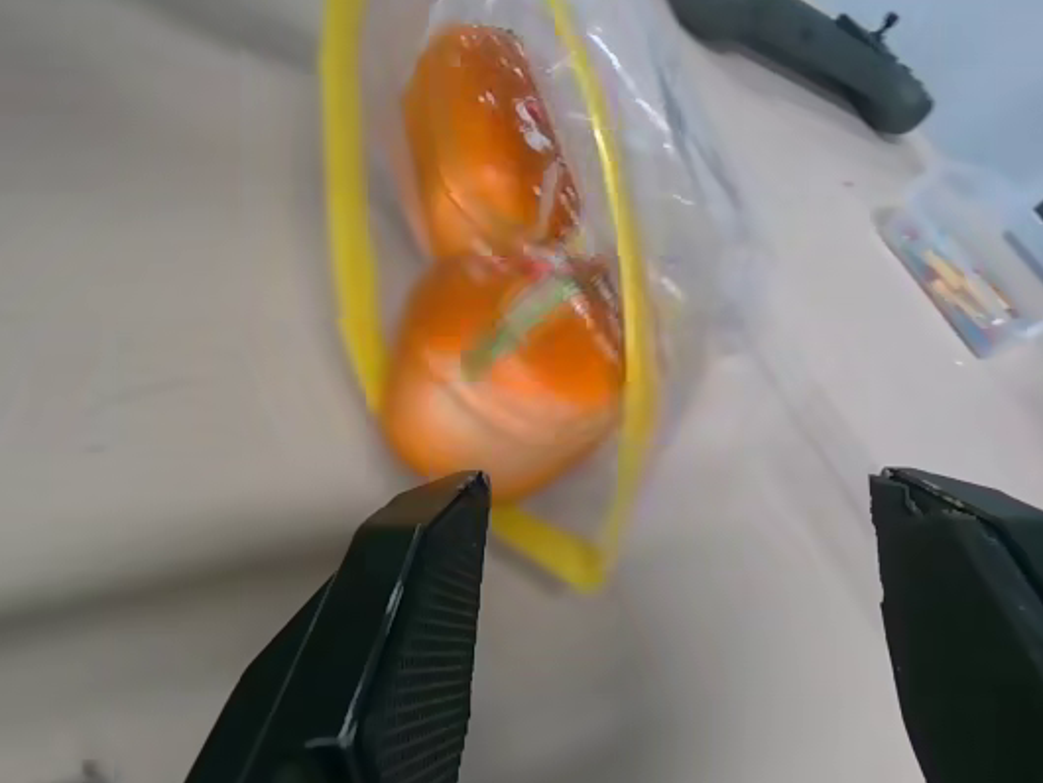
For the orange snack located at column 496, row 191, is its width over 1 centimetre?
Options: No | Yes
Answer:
Yes
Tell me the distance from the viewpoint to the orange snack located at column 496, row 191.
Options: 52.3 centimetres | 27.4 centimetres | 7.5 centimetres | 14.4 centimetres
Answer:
14.4 centimetres
